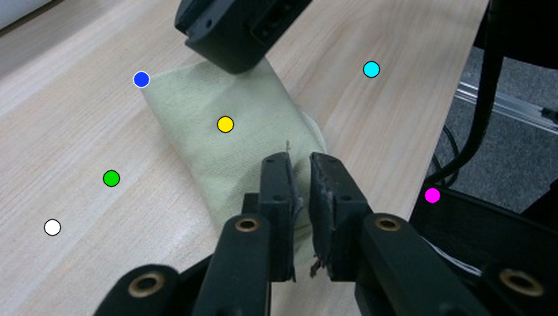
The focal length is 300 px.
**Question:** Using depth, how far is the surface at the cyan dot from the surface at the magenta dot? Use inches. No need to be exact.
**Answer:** Approximately 8 in.

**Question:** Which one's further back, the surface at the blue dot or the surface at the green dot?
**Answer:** That would be the surface at the blue dot.

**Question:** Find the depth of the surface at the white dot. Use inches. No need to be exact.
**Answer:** About 5 in.

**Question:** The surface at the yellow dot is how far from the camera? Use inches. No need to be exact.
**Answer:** Around 4 in.

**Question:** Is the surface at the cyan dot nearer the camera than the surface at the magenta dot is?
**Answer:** Yep

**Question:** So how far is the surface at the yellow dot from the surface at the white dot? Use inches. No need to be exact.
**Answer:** It's about 3 in.

